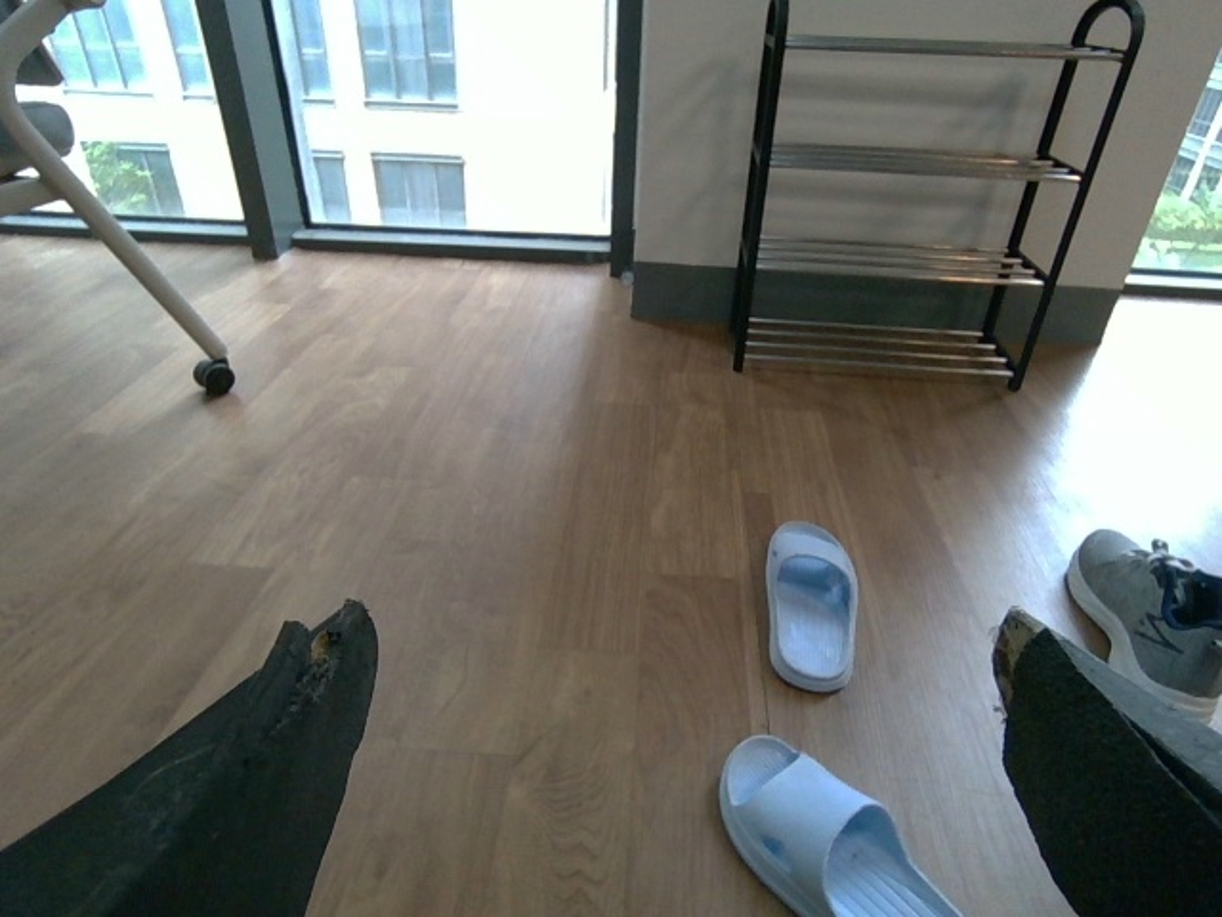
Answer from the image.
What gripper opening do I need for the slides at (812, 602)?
8.9 cm.

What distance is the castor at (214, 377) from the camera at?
122.7 cm.

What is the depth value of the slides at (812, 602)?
80.4 cm.

